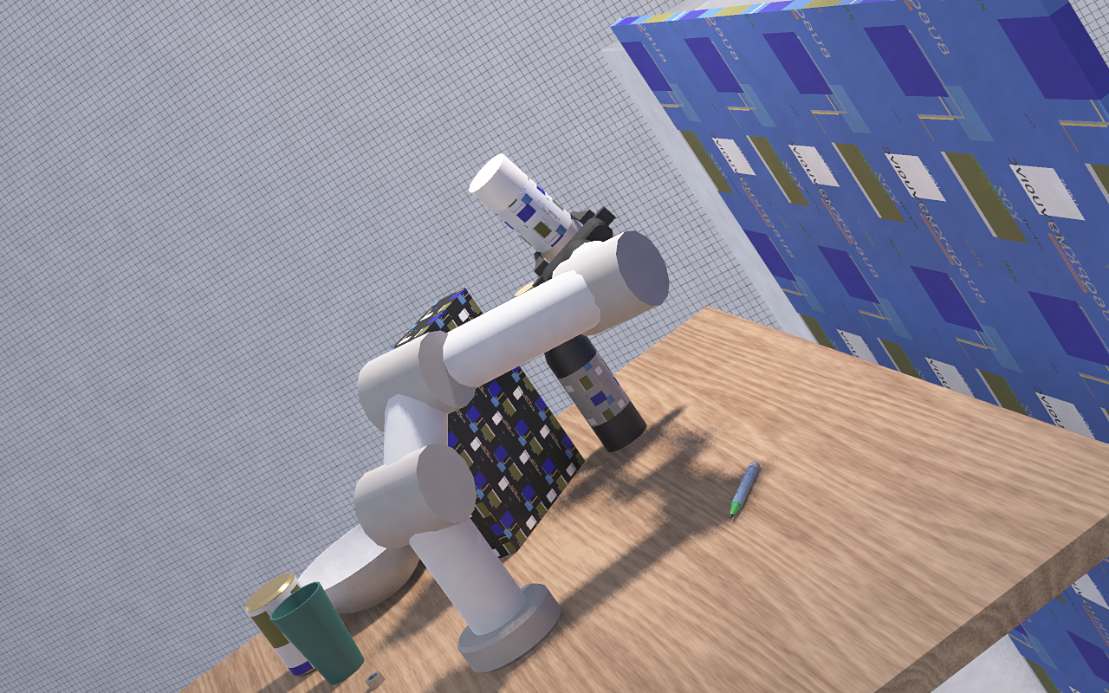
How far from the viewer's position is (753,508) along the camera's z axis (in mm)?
2327

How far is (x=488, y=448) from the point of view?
2.699m

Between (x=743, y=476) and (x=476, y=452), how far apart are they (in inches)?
16.23

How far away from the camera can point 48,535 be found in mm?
6131

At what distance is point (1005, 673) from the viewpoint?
3643 millimetres

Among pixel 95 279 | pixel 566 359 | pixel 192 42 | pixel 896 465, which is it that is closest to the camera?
pixel 896 465

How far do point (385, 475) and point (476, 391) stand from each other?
39.6 cm

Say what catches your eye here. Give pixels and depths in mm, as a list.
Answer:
- bowl [366, 579]: 2766 mm
- marker [744, 487]: 2370 mm

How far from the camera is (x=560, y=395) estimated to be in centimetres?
537.2

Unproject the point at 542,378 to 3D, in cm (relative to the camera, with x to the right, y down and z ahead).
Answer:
(-2.8, 7.8, 536.7)

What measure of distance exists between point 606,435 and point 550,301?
1.342ft

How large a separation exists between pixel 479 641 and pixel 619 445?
0.488m

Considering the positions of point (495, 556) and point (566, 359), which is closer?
point (495, 556)

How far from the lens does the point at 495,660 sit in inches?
92.61

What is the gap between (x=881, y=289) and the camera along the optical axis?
2698mm

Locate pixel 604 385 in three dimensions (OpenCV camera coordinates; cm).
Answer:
(6.2, 4.9, 276.7)

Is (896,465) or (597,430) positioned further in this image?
(597,430)

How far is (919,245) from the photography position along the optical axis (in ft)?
8.027
